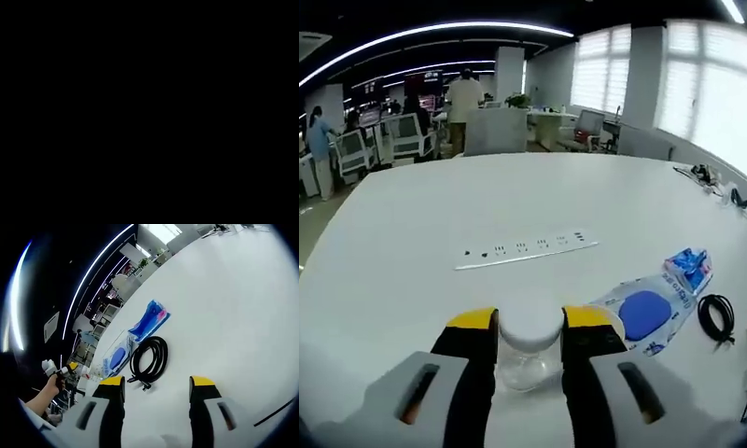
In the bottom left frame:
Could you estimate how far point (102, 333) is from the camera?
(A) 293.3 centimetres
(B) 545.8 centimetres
A
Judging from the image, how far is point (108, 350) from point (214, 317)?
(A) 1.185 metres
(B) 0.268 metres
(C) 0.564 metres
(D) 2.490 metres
C
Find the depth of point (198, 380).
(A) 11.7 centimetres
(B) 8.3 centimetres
B
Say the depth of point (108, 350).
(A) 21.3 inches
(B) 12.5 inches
A
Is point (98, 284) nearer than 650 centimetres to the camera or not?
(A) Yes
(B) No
A
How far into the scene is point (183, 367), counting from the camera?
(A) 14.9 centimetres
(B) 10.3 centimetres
A
